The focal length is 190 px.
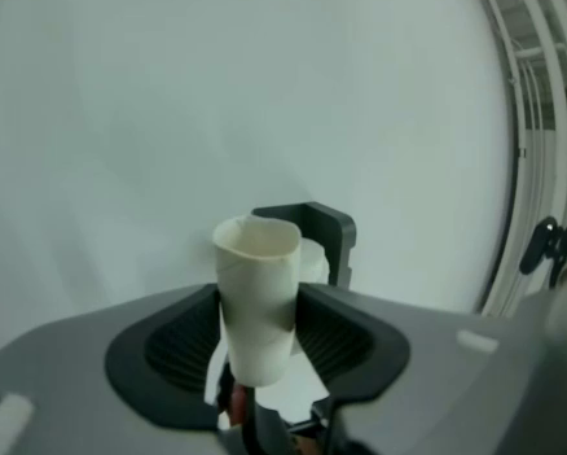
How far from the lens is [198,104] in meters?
0.190

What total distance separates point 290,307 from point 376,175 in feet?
0.863

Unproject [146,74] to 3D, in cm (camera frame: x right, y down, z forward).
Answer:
(-16.2, -18.1, 15.3)

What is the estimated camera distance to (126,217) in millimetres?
203

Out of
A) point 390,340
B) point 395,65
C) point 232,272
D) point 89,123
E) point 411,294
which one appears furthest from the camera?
point 411,294

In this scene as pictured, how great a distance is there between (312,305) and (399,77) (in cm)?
36.9

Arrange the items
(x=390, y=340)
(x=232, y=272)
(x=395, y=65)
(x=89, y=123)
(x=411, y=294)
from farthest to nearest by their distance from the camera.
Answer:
(x=411, y=294), (x=395, y=65), (x=89, y=123), (x=232, y=272), (x=390, y=340)

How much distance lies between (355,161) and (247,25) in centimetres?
24.6

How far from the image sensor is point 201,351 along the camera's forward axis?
0.314 feet

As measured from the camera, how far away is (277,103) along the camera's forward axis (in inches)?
8.62

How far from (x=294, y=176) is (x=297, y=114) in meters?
0.084

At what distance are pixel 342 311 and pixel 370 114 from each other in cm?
29.1

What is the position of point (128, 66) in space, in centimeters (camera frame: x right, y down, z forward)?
(-18.6, -19.1, 14.0)

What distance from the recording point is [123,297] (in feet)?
0.772

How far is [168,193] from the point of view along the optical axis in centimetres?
21.4

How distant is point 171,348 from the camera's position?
0.224 feet

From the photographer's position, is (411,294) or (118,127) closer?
(118,127)

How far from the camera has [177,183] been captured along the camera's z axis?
0.701ft

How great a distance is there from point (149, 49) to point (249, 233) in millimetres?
261

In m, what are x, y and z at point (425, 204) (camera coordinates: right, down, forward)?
(0.273, -0.034, 0.345)

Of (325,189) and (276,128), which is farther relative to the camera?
(325,189)

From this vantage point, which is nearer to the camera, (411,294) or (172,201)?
(172,201)

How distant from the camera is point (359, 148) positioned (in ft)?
0.894
